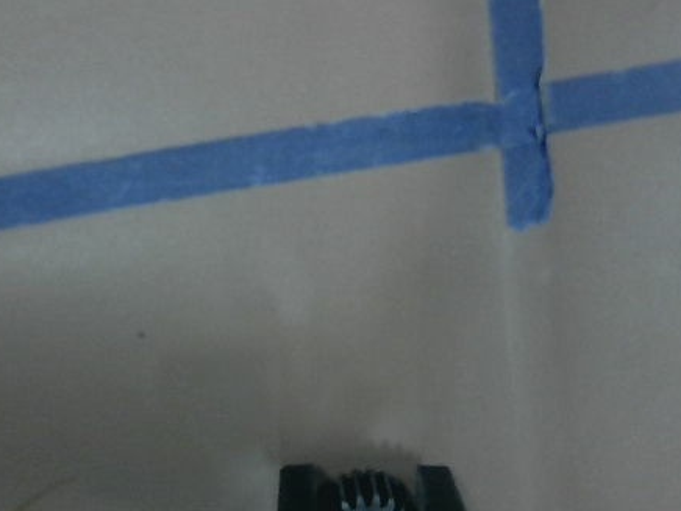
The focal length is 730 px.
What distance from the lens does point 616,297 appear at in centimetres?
16.1

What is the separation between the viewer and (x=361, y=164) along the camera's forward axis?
5.71 inches

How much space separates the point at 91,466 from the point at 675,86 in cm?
14.6

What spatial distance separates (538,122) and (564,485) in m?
0.086

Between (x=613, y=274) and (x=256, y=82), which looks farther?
(x=613, y=274)

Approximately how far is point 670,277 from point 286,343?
85mm

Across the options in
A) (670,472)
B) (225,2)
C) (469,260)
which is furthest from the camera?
(670,472)

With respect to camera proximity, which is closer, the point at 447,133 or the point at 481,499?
the point at 447,133

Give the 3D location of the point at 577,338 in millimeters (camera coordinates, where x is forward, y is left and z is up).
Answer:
(163, -52, -18)

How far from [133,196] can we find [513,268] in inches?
3.14

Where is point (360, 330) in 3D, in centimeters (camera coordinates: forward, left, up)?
(15.6, -0.4, -1.6)

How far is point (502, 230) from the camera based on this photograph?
15.3cm

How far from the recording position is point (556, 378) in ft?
0.541

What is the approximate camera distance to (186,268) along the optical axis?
0.148 meters

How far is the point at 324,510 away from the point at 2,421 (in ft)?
0.233

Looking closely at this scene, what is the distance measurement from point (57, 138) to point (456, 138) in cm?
7.8

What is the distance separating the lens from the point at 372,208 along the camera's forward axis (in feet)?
0.485

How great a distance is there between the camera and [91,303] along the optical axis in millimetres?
148

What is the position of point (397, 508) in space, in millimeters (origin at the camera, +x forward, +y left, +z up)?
(156, -12, -54)

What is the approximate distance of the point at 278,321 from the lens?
15.3 centimetres

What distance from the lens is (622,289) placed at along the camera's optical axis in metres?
0.161

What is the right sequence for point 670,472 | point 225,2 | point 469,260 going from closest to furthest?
1. point 225,2
2. point 469,260
3. point 670,472

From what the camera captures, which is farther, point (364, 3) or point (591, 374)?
point (591, 374)
